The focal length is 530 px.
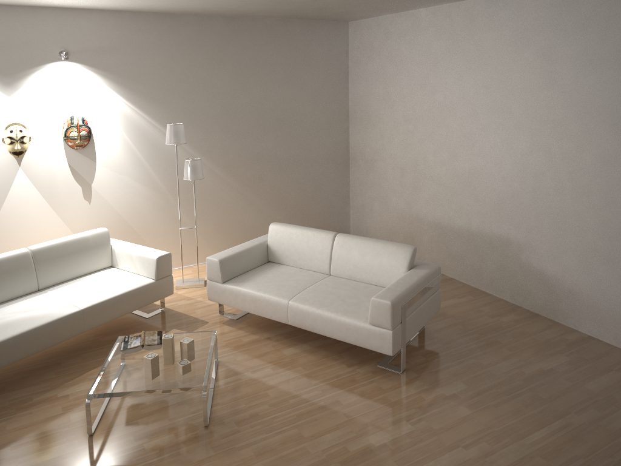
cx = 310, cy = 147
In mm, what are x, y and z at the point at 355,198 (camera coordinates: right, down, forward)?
(585, 657, 6965)

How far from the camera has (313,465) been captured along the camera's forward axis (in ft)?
9.40

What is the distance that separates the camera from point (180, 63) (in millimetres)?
5740

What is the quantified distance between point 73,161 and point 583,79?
468 centimetres

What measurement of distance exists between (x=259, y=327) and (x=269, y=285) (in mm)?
418

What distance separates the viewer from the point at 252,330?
4.44 m

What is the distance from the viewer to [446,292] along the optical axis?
5.15 metres

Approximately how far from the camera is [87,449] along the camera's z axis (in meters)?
3.02

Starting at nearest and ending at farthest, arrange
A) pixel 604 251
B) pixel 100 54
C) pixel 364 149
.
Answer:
pixel 604 251
pixel 100 54
pixel 364 149

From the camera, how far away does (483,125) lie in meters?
5.03

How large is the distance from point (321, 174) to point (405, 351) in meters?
3.27

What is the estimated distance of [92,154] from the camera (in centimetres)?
538

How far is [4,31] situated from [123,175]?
174cm

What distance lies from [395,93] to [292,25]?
1488 mm

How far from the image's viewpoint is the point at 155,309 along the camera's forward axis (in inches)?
193

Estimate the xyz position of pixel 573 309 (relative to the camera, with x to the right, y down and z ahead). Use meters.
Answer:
(2.16, 1.33, 4.36)

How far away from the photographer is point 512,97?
472 cm

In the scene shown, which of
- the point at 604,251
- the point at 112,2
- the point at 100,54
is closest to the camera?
the point at 604,251

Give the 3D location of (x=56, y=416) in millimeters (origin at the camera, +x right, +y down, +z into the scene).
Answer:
(-1596, 1684, 3331)

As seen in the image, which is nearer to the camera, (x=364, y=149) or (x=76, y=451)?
(x=76, y=451)

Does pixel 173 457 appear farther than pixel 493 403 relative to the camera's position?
No

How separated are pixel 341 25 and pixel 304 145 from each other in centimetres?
160

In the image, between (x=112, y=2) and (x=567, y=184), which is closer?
(x=567, y=184)
